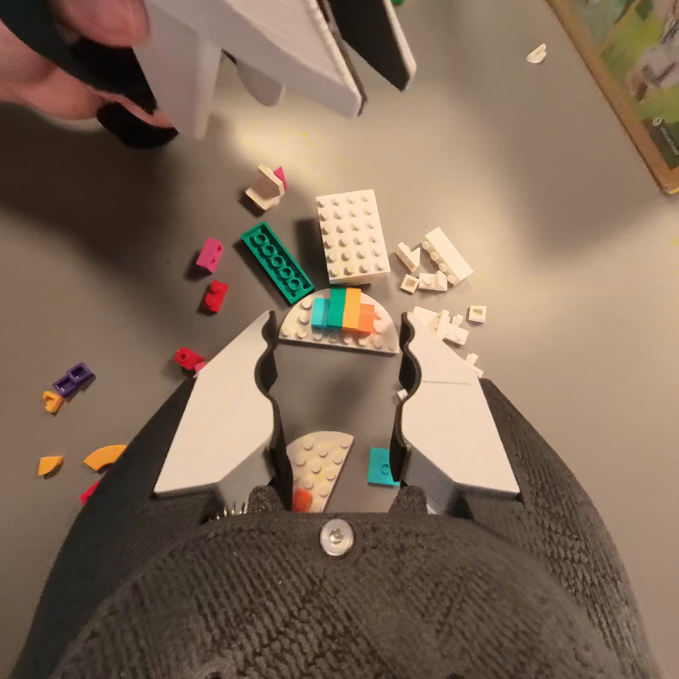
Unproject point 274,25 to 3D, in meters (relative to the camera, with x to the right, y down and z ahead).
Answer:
(-0.014, -0.067, 0.061)

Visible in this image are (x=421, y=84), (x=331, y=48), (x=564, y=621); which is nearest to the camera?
(x=564, y=621)

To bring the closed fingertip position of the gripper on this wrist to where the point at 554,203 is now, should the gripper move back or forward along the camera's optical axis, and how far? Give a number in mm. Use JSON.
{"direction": "forward", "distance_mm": 23}

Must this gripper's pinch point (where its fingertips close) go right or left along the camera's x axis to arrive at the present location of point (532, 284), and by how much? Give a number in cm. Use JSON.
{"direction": "right", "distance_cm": 11.3}

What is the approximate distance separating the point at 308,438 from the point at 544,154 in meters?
0.226

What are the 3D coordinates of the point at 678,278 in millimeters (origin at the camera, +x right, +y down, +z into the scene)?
(204, -36, 171)

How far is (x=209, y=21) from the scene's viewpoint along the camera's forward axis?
0.204 feet

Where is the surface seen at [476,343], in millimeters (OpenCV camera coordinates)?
(76, 2, 158)

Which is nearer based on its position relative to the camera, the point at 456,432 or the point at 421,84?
the point at 456,432

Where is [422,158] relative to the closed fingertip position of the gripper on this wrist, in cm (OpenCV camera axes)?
(5.2, -9.8, 2.3)

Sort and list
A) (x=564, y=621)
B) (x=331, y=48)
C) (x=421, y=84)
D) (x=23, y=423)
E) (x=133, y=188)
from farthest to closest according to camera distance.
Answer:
(x=421, y=84), (x=133, y=188), (x=23, y=423), (x=331, y=48), (x=564, y=621)

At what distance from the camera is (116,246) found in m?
0.156

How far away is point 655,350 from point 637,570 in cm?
11.5

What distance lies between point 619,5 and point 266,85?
226 mm

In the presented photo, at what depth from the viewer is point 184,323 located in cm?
15.2

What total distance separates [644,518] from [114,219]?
1.062ft

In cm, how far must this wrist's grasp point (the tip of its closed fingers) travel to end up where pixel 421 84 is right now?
16.6

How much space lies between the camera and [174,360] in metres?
0.148

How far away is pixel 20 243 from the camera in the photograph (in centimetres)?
15.3

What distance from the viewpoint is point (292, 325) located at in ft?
0.499

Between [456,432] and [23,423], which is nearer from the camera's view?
[456,432]

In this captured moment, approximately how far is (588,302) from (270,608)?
0.681ft

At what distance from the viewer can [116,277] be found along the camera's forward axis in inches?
6.04

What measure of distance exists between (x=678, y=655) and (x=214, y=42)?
0.299 metres

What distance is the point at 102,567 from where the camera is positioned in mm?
50

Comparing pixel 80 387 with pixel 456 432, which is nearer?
pixel 456 432

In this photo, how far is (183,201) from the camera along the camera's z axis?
0.535 feet
